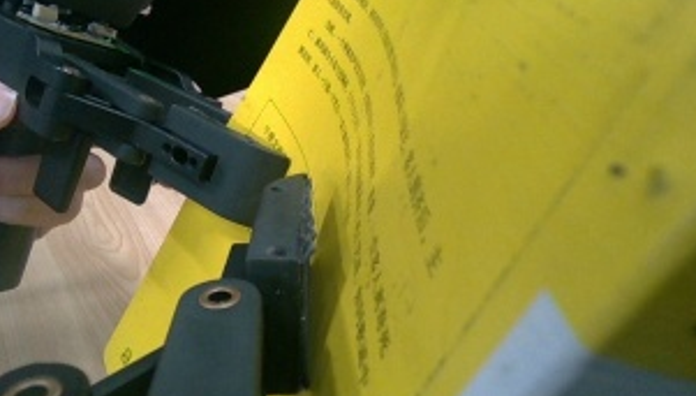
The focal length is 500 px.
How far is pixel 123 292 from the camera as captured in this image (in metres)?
0.298

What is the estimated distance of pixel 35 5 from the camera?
172 mm

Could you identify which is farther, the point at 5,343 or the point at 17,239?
the point at 5,343

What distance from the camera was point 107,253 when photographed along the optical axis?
1.078 feet

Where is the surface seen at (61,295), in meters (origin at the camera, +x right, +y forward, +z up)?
(-0.175, 0.298, -0.059)

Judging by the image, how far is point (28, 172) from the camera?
0.603 feet

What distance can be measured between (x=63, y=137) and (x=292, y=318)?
0.371 ft

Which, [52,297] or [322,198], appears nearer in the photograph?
[322,198]

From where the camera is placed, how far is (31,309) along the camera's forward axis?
0.289 metres

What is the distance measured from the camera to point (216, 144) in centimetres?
14.3

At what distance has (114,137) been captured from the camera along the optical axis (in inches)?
5.83

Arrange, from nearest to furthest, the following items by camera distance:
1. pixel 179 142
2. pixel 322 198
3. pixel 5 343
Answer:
pixel 322 198, pixel 179 142, pixel 5 343

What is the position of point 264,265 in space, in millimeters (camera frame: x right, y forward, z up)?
(-13, 76, -10)

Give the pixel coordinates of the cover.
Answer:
[528, 84]

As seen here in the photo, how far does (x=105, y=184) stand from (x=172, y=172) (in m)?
0.286

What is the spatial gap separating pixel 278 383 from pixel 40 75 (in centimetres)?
12.3

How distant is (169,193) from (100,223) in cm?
5.5

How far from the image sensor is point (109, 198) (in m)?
0.384
